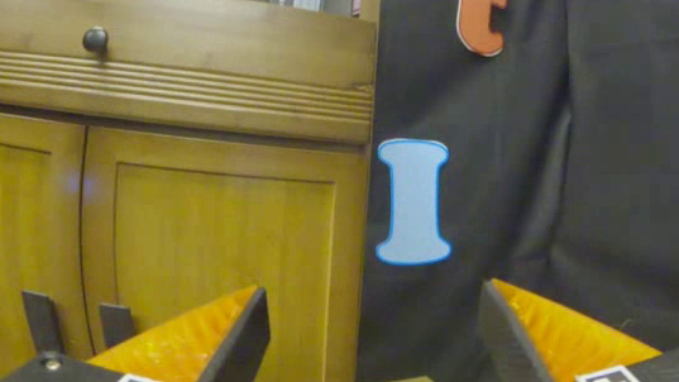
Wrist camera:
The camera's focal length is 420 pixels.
[request] does the camera sit more than 20 inches from pixel 536,37
Answer in JSON.
[reply] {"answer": true}
[request] Given pixel 670,100 and pixel 527,99, return the one closer to the camera. Answer in JSON.
[reply] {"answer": "pixel 670,100"}
[request] Has pixel 67,49 got more than 20 inches of space between it and the camera? Answer in JSON.
[reply] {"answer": false}
[request] What is the distance between the camera and pixel 440,361 in inches? Answer in JSON.
[reply] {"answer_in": 38.1}
[request] Need depth of pixel 522,311 from the camera. (in inches) Answer in JSON.
[reply] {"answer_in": 4.6}
